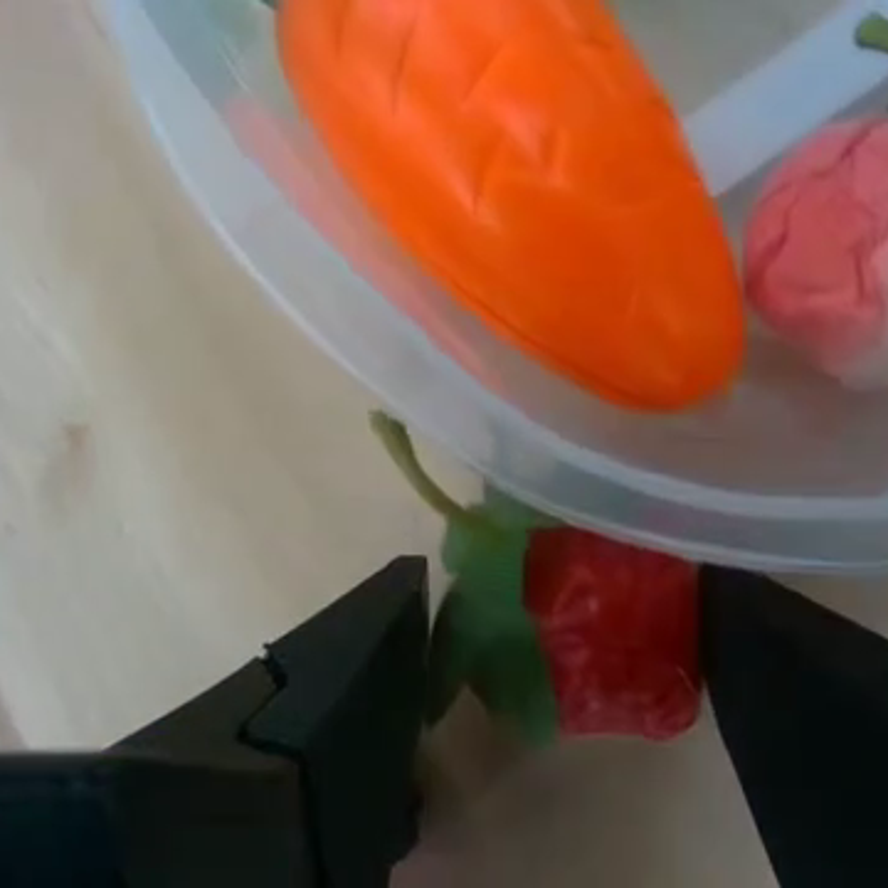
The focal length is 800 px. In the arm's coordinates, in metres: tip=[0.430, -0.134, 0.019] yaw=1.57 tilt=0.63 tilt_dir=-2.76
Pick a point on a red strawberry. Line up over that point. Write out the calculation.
Red strawberry: pixel (610, 627)
Going straight down, the gripper lands at: (566, 590)
Error right in the image: about 0.007 m
Error up in the image: about -0.006 m
Image right, in the arm's axes = (cos(yaw), sin(yaw)) = (cos(1.57), sin(1.57)) = (0.001, 1.000)
Image up, in the arm's axes = (-sin(yaw), cos(yaw)) = (-1.000, 0.001)
Move = error right * image right + error up * image up = 0.007 * (0.001, 1.000) + (-0.006) * (-1.000, 0.001) = (0.006, 0.007) m
New position = tip + move = (0.430, -0.134) + (0.006, 0.007) = (0.436, -0.127) m
Length of the move = sqrt(0.006^2 + 0.007^2) = 0.009 m
Lined up to begin with (within 0.02 m)? 0.009 < 0.02, so yes
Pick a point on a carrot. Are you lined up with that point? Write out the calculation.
Carrot: pixel (524, 183)
Going straight down, the gripper lands at: (566, 590)
Error right in the image: about 0.003 m
Error up in the image: about 0.038 m
Image right, in the arm's axes = (cos(yaw), sin(yaw)) = (cos(1.57), sin(1.57)) = (0.001, 1.000)
Image up, in the arm's axes = (-sin(yaw), cos(yaw)) = (-1.000, 0.001)
Move = error right * image right + error up * image up = 0.003 * (0.001, 1.000) + 0.038 * (-1.000, 0.001) = (-0.038, 0.003) m
New position = tip + move = (0.430, -0.134) + (-0.038, 0.003) = (0.392, -0.131) m
Length of the move = sqrt((-0.038)^2 + 0.003^2) = 0.038 m
Lined up (within 0.02 m)? 0.038 >= 0.02, so no
